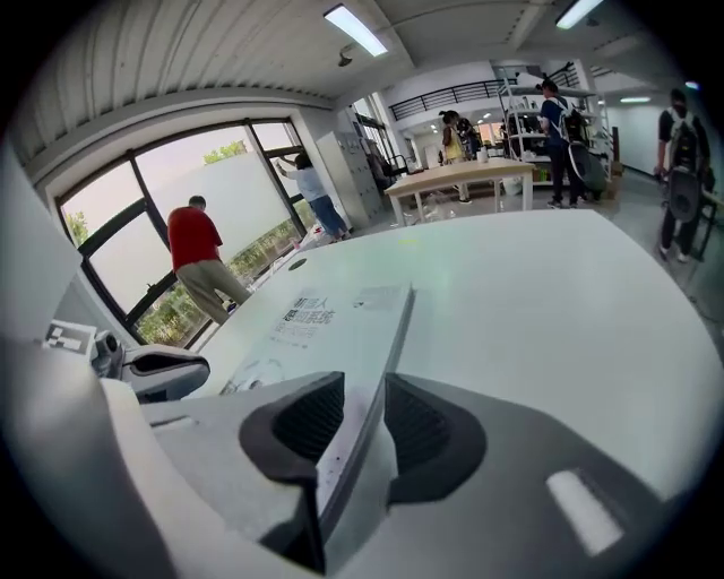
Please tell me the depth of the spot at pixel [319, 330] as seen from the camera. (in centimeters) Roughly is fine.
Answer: 19 cm.
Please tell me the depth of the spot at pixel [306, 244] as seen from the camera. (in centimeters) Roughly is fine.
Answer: 236 cm.
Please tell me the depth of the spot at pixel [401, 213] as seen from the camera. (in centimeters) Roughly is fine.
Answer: 120 cm.
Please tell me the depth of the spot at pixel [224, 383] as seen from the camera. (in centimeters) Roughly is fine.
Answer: 19 cm.
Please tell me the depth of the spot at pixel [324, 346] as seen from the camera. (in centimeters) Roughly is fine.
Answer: 17 cm.
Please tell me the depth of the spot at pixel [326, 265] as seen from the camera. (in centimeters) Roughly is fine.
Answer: 37 cm.
